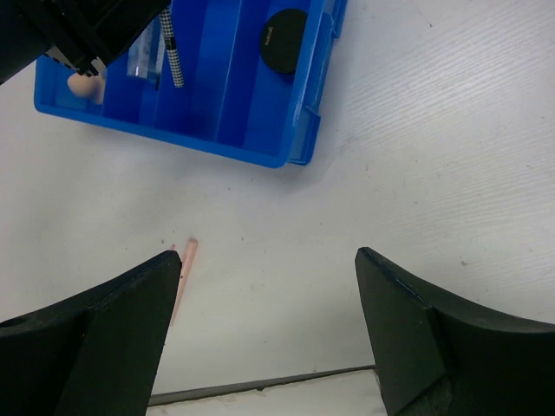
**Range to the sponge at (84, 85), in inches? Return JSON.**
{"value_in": 17.0}

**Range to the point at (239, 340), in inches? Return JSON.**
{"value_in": 16.9}

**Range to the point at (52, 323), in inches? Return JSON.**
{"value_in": 2.8}

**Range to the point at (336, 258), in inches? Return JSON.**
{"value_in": 14.7}

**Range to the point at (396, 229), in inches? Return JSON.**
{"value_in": 13.6}

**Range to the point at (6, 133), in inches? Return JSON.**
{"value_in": 22.4}

